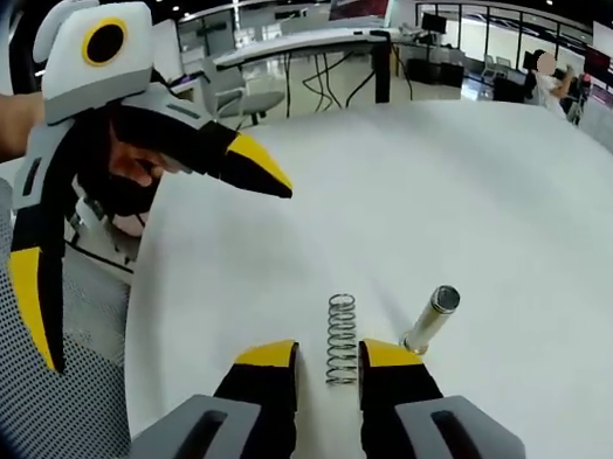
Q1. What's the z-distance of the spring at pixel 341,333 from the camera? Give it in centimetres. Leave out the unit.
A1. 13.1

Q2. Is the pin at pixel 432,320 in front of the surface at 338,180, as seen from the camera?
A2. Yes.

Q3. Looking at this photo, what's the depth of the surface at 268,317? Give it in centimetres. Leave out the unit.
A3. 14.5

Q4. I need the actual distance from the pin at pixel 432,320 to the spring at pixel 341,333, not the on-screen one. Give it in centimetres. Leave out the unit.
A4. 6.0

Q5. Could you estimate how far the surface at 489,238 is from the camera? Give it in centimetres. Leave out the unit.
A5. 16.3

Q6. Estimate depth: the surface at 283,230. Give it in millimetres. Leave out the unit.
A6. 199

